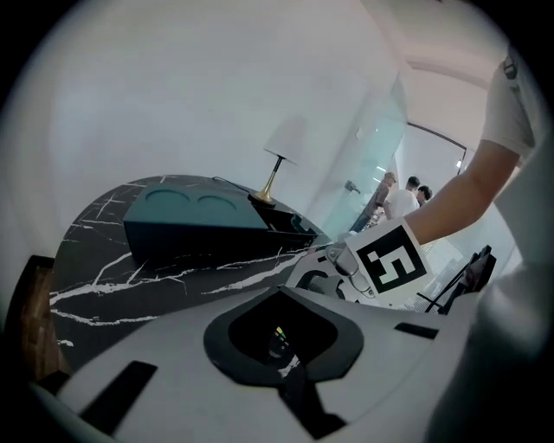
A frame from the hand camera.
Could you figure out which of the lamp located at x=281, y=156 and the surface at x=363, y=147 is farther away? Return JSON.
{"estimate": "surface at x=363, y=147"}
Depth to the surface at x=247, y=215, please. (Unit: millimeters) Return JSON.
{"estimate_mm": 269}
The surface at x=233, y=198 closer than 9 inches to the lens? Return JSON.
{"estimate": false}
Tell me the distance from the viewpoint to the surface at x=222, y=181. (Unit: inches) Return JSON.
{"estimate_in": 23.6}
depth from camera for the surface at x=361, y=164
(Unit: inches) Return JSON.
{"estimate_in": 42.7}
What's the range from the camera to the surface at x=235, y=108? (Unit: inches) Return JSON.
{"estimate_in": 17.8}
